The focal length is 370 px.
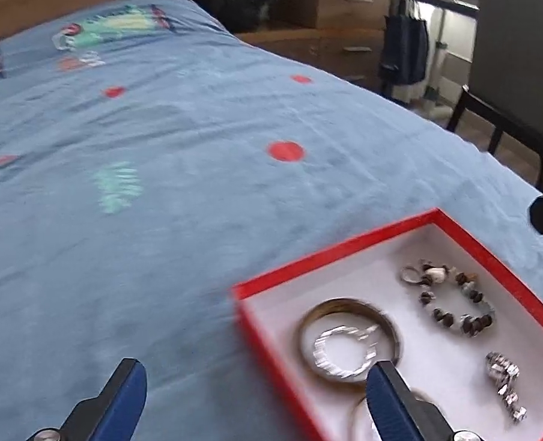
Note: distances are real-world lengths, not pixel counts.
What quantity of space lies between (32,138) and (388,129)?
547 mm

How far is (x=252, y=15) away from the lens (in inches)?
55.47

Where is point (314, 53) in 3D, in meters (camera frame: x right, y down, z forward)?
(0.200, -0.769, 1.574)

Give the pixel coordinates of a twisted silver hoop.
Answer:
[340,352]

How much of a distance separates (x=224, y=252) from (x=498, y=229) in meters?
0.285

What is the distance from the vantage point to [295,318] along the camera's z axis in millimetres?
261

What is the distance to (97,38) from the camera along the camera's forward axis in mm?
961

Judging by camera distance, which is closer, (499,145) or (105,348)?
(105,348)

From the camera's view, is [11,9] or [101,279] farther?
[11,9]

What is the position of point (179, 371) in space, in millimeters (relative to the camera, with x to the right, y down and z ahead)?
(-60, 97, 219)

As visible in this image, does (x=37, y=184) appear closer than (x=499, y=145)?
Yes

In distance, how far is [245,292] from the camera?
0.244 meters

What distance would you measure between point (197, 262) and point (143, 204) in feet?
0.350

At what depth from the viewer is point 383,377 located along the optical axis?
3.98 inches

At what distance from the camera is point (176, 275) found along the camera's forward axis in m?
0.286

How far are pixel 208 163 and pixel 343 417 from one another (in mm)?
312

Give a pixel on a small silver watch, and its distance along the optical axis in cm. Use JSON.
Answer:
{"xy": [505, 384], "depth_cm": 21.4}

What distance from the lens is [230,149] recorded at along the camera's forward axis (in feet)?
1.480

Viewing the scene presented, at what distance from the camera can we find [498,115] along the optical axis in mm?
919
